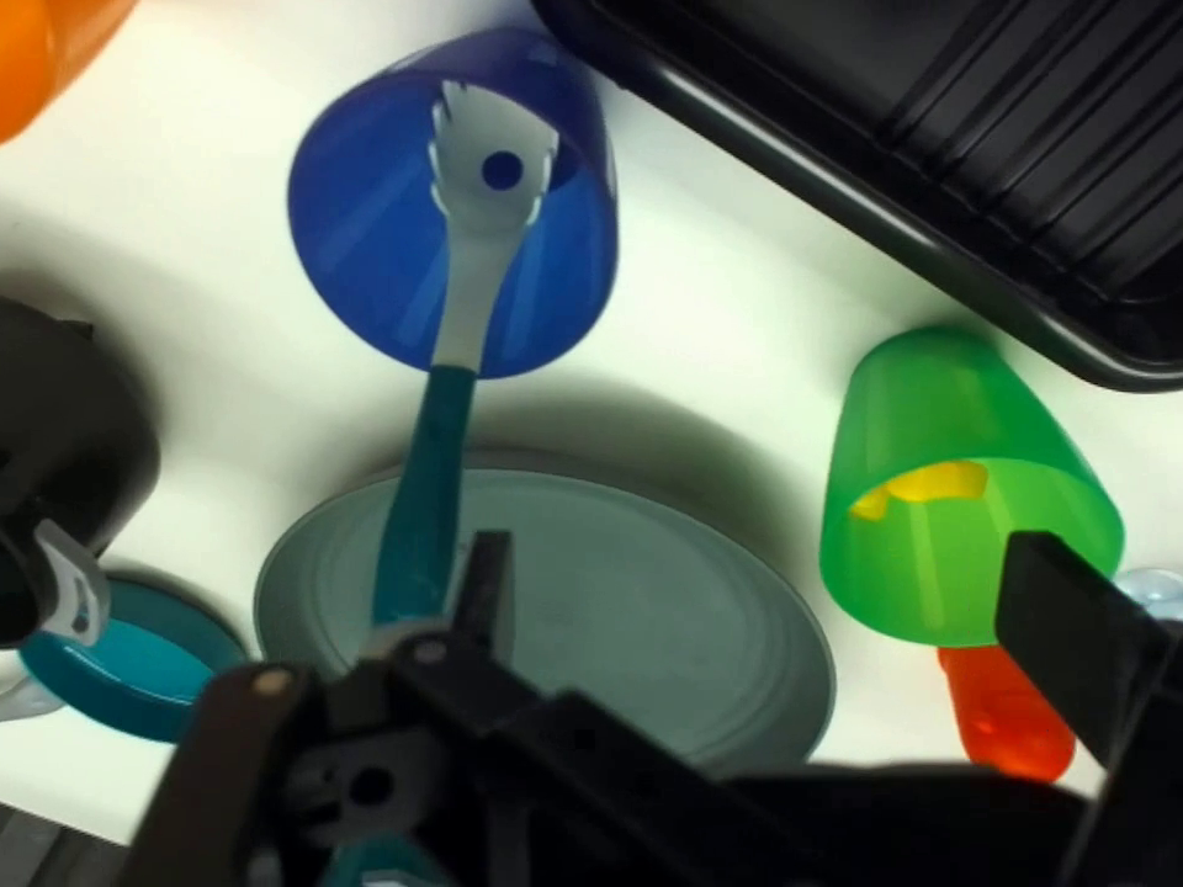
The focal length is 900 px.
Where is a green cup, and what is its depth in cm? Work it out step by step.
Location: (926, 424)
Opposite edges: (821, 562), (1056, 424)
Size in pixels = sqrt((1056 - 821)**2 + (562 - 424)**2) = 273 px
True size ~ 7.3 cm
Depth = focal length * true size / size in pixels = 900 * 7.3 / 273 = 24.1 cm
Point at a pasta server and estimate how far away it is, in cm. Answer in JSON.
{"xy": [460, 322], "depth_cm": 23.4}
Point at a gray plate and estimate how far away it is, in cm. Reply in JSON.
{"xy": [637, 591], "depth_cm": 39.4}
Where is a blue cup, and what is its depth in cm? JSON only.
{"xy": [372, 234], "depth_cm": 23.5}
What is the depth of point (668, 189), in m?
0.274
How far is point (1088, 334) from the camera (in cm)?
25.5
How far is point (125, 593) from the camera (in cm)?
43.6
